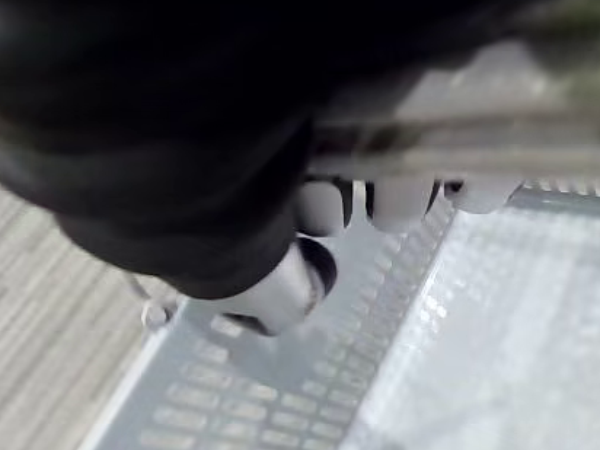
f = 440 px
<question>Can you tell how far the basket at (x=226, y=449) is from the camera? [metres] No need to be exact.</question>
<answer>About 0.29 metres from the camera.</answer>
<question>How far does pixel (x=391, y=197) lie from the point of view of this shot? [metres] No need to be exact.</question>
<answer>That's 0.11 metres.</answer>
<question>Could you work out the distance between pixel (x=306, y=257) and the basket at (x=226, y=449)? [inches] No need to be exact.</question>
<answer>I get 9 inches.</answer>
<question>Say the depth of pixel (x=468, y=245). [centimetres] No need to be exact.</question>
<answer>Approximately 39 centimetres.</answer>
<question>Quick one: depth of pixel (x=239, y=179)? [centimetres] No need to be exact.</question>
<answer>7 centimetres or so.</answer>
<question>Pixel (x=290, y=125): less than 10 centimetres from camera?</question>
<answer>yes</answer>
